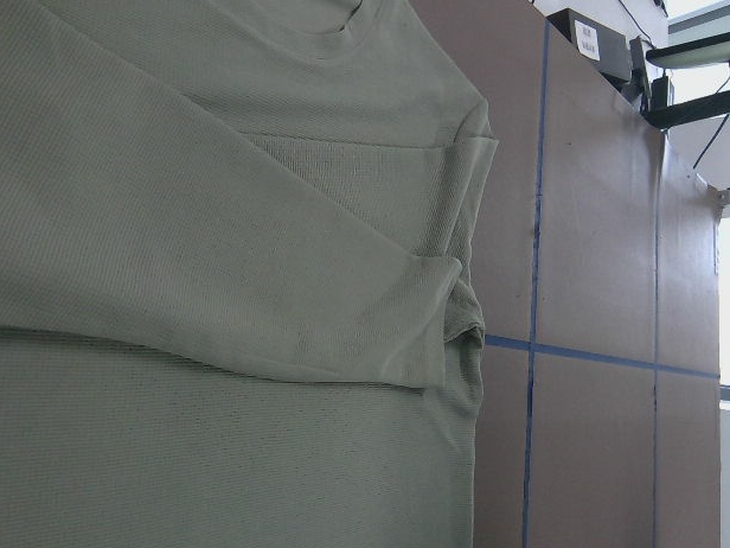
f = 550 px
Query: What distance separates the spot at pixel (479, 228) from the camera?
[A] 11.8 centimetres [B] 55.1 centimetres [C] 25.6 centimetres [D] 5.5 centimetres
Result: [B] 55.1 centimetres
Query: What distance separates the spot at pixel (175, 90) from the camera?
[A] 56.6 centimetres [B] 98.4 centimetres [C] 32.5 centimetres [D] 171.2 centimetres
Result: [C] 32.5 centimetres
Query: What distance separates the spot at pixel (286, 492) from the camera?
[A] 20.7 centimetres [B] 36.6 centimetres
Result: [B] 36.6 centimetres
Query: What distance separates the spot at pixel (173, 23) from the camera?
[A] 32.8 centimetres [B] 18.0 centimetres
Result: [A] 32.8 centimetres
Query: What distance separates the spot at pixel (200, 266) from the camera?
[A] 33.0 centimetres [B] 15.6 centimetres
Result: [A] 33.0 centimetres
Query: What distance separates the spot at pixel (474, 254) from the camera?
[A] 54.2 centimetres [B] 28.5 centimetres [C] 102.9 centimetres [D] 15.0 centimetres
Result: [A] 54.2 centimetres
